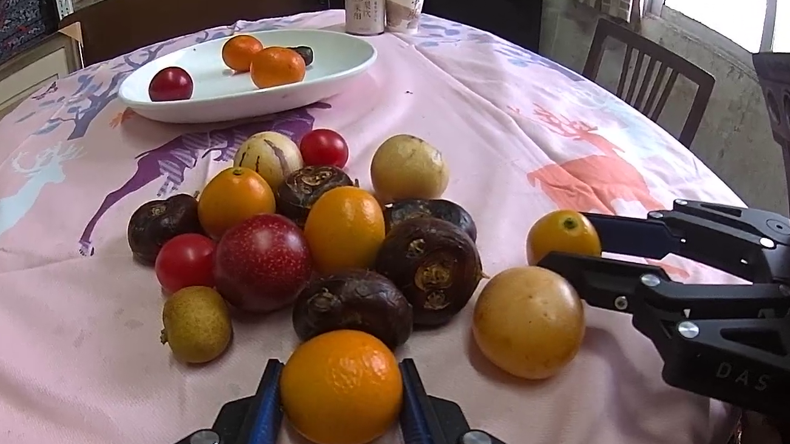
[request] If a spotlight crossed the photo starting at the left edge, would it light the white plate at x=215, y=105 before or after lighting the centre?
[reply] before
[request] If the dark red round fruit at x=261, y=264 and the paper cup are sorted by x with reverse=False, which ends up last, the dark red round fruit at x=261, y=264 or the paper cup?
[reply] the paper cup
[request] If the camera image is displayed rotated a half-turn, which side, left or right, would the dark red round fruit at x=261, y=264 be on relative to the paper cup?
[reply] right
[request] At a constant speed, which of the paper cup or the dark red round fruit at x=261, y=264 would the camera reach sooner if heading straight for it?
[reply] the dark red round fruit
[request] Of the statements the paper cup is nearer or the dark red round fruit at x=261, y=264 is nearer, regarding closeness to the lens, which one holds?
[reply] the dark red round fruit is nearer
